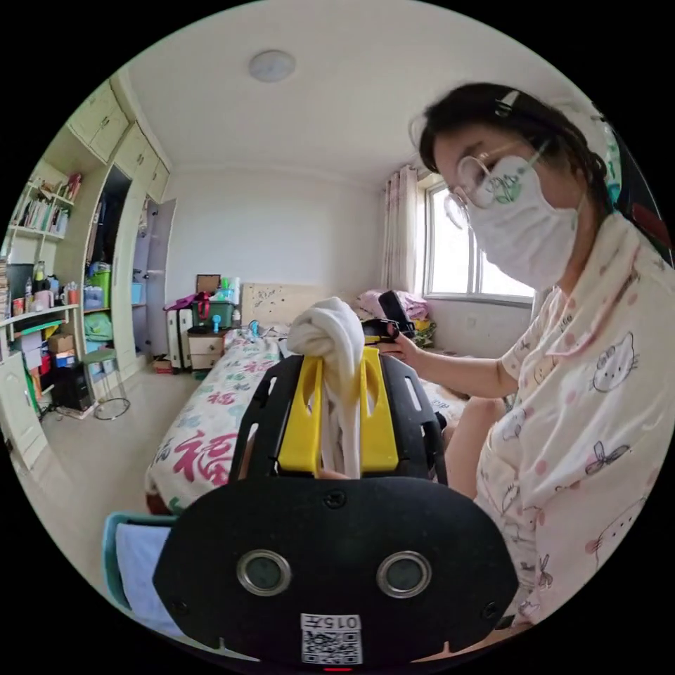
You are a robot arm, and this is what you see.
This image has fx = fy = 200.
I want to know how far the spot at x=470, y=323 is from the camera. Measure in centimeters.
approximately 200.5 cm
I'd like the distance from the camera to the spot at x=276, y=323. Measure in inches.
approximately 122.7 in
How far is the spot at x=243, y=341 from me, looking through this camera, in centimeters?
approximately 221.3 cm
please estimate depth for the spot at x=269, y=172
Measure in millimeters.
approximately 2535 mm
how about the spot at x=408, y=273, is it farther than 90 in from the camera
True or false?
true
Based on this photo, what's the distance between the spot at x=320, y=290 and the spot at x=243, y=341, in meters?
approximately 1.664 m
